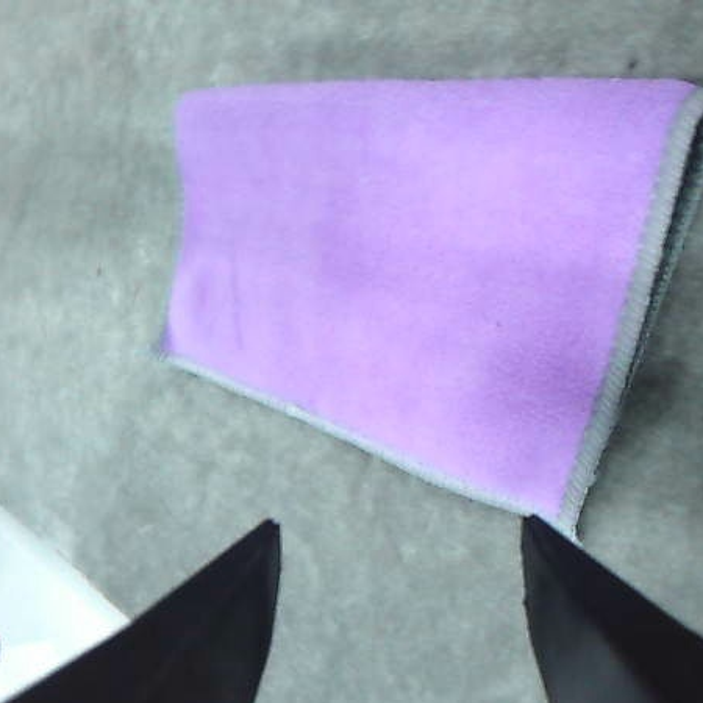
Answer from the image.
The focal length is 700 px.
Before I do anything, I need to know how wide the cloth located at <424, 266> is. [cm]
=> roughly 13.0 cm
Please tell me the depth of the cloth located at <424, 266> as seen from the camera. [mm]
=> roughly 244 mm
